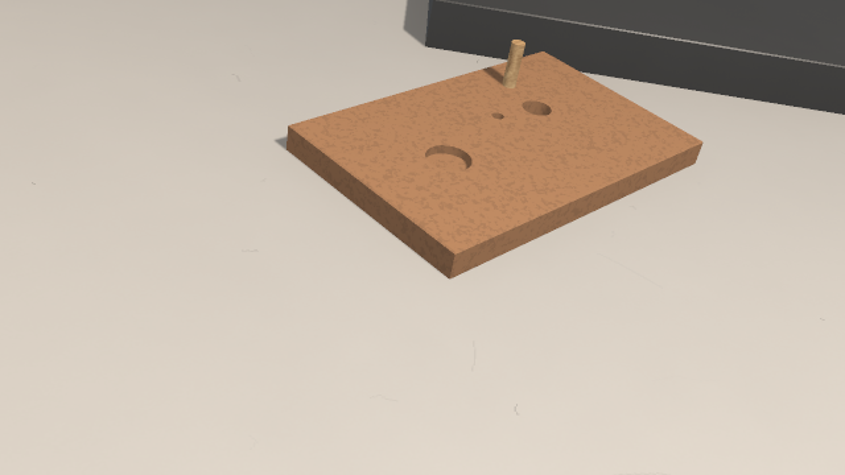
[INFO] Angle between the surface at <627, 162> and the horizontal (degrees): 0
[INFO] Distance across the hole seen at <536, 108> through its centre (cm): 1
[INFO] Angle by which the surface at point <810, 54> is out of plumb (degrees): 89
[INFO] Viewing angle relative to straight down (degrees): 54
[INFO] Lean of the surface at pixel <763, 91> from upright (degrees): 0
